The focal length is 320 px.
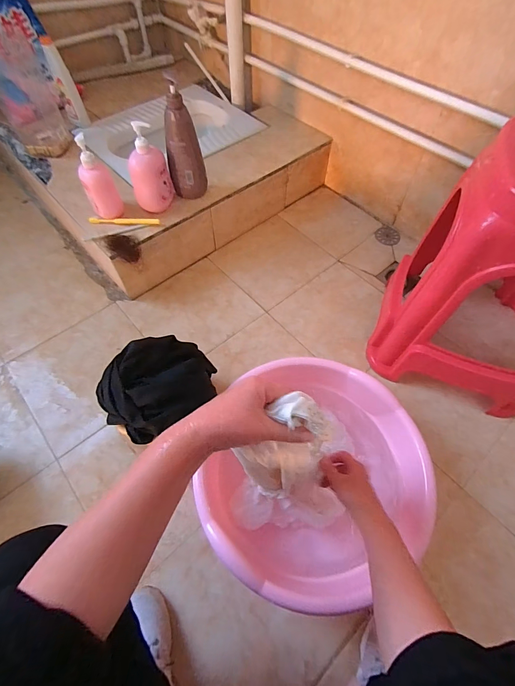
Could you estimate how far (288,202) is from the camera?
107.2 cm

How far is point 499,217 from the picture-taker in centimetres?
45.9

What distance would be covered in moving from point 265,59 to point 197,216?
0.61 metres

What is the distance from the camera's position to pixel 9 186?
1.10 meters

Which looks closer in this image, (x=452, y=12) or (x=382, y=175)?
(x=452, y=12)

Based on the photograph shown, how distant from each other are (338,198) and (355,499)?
0.97 m

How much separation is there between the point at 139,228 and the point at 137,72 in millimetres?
860

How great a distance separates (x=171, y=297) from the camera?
0.89 meters

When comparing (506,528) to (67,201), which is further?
(67,201)

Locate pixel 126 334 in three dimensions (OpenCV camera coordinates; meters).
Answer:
(-0.336, -0.021, 0.823)

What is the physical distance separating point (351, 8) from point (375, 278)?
64.3 cm

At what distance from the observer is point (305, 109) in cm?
101.2

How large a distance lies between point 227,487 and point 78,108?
3.795ft

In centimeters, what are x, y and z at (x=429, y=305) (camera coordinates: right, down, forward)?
(32.3, -7.0, 60.2)

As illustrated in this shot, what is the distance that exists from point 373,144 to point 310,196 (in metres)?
0.24

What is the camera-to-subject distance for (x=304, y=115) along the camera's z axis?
102.5 centimetres

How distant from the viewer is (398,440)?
58.8 centimetres

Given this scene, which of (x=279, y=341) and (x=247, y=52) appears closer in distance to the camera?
(x=279, y=341)

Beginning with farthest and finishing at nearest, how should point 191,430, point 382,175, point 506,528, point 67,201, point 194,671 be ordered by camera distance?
point 382,175 → point 67,201 → point 506,528 → point 194,671 → point 191,430

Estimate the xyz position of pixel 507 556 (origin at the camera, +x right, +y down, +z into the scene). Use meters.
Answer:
(0.451, 0.386, 0.581)

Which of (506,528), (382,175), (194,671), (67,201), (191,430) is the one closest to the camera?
(191,430)

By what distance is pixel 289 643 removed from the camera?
527 mm

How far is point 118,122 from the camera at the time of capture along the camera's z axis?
1039mm
